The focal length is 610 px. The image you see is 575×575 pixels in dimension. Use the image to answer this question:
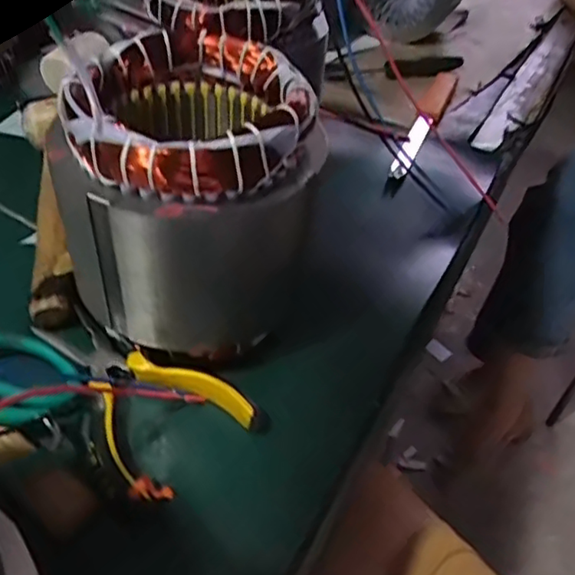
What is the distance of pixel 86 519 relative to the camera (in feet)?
1.044

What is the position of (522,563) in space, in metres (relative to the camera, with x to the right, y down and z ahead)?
(0.438, 0.514, 1.144)

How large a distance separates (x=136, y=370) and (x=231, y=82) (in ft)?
0.620

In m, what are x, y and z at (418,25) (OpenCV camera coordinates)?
(0.183, -0.366, 0.858)

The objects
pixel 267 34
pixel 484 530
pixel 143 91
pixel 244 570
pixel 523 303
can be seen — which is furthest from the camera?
pixel 523 303

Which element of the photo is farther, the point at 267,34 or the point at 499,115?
the point at 499,115

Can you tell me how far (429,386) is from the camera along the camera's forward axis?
4.792ft

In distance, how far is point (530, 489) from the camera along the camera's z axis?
1.238 m

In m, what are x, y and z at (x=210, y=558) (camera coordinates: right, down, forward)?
(-0.040, 0.139, 0.315)

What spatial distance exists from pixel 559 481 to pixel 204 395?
44.21 inches

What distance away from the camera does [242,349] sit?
0.401 m

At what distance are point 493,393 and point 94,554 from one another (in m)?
1.233

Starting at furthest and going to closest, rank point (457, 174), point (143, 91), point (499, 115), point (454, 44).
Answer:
point (454, 44)
point (499, 115)
point (457, 174)
point (143, 91)

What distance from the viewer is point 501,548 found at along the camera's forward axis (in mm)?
1149

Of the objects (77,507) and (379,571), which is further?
(379,571)

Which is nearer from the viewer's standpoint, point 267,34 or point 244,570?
point 244,570

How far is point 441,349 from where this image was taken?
1604 mm

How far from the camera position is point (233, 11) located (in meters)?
0.433

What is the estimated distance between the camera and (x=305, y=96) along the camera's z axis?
32.9 centimetres

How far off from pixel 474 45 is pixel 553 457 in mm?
1026

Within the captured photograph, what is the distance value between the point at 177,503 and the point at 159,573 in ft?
0.114

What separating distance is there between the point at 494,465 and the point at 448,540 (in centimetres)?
84.3

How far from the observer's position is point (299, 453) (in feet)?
1.180
